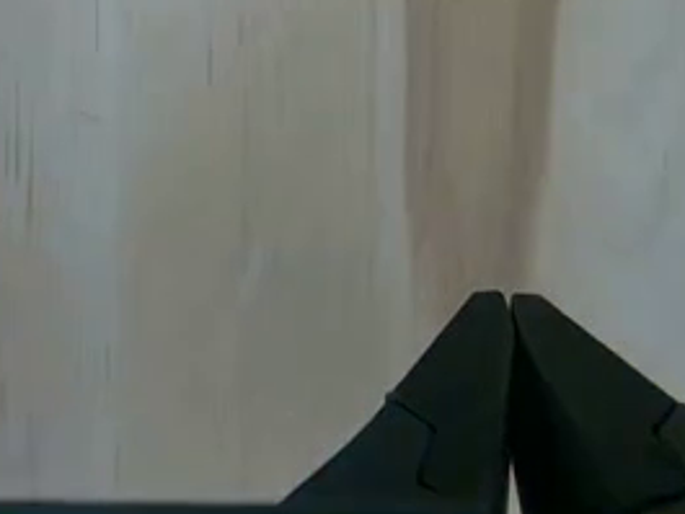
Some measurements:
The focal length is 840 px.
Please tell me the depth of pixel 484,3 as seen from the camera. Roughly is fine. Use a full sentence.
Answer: Pixel 484,3 appears at a camera distance of 15 cm.
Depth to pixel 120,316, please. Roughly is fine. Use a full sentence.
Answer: The depth of pixel 120,316 is 15 cm.
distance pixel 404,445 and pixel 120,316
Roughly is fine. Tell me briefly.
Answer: Straight-line distance, pixel 404,445 to pixel 120,316: 9 cm.
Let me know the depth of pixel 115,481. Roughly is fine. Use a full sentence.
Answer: The camera is separated from pixel 115,481 by 15 cm.
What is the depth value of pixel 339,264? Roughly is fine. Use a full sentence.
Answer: Relative to the camera, pixel 339,264 sits at a depth of 15 cm.
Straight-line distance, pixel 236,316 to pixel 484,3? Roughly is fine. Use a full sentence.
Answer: The actual distance between pixel 236,316 and pixel 484,3 is close to 7 cm.
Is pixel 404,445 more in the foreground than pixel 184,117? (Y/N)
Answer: Y
